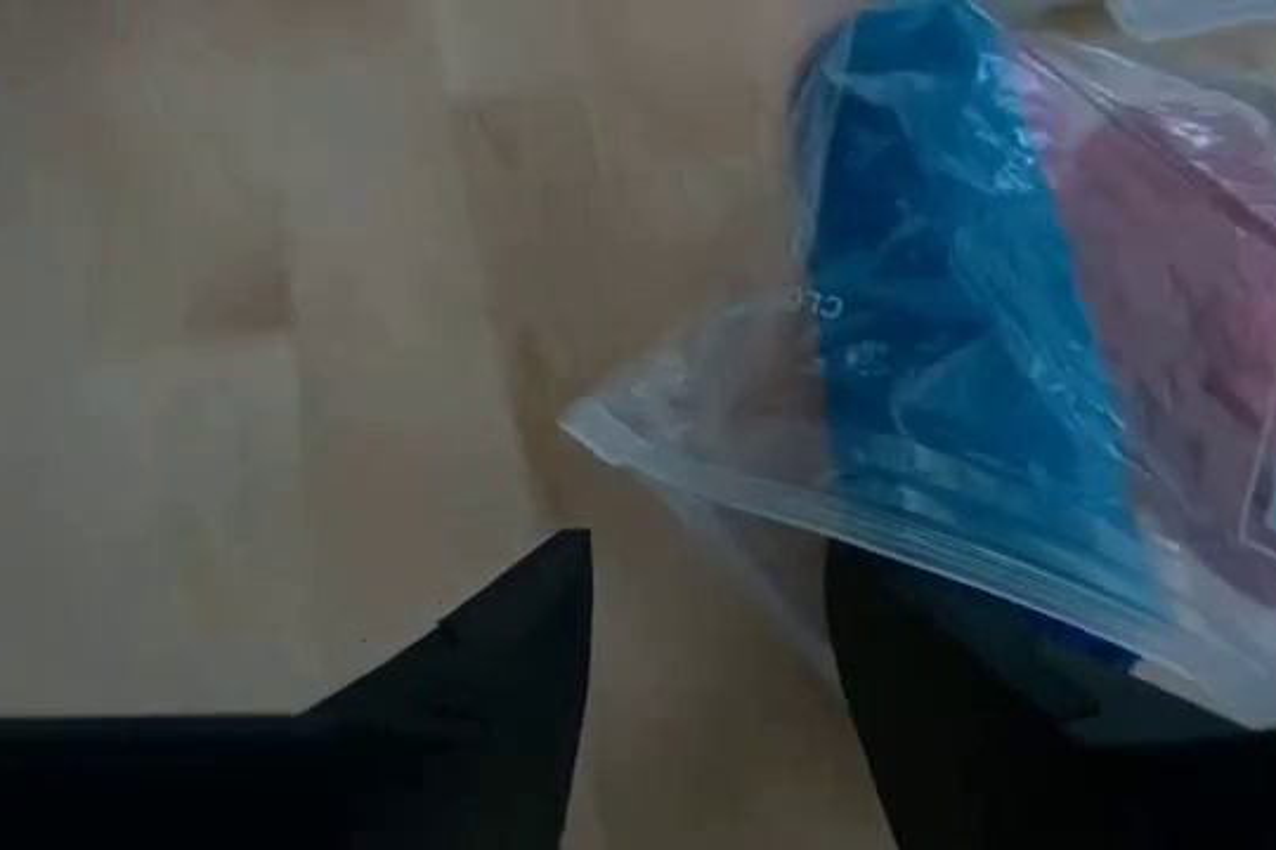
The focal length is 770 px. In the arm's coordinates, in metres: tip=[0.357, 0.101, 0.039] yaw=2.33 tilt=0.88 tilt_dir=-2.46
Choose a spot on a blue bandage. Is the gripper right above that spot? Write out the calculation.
Blue bandage: at (962, 305)
Spot straight below the gripper: (675, 634)
Error right in the picture: about 0.035 m
Error up in the picture: about 0.032 m
Picture right, in the arm's axes = (cos(yaw), sin(yaw)) = (cos(2.33), sin(2.33)) = (-0.688, 0.725)
Picture up, in the arm's axes = (-sin(yaw), cos(yaw)) = (-0.725, -0.688)
Move = error right * picture right + error up * picture up = 0.035 * (-0.688, 0.725) + 0.032 * (-0.725, -0.688) = (-0.047, 0.003) m
New position = tip + move = (0.357, 0.101) + (-0.047, 0.003) = (0.310, 0.104) m
Distance to move = sqrt((-0.047)^2 + 0.003^2) = 0.047 m
Lined up (within 0.02 m)? 0.047 >= 0.02, so no
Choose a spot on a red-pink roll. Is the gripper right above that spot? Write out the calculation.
Red-pink roll: at (1234, 305)
Spot straight below the gripper: (675, 634)
Error right in the picture: about 0.143 m
Error up in the picture: about 0.084 m
Picture right, in the arm's axes = (cos(yaw), sin(yaw)) = (cos(2.33), sin(2.33)) = (-0.688, 0.725)
Picture up, in the arm's axes = (-sin(yaw), cos(yaw)) = (-0.725, -0.688)
Move = error right * picture right + error up * picture up = 0.143 * (-0.688, 0.725) + 0.084 * (-0.725, -0.688) = (-0.159, 0.046) m
New position = tip + move = (0.357, 0.101) + (-0.159, 0.046) = (0.198, 0.147) m
Distance to move = sqrt((-0.159)^2 + 0.046^2) = 0.166 m
Lined up (within 0.02 m)? 0.166 >= 0.02, so no
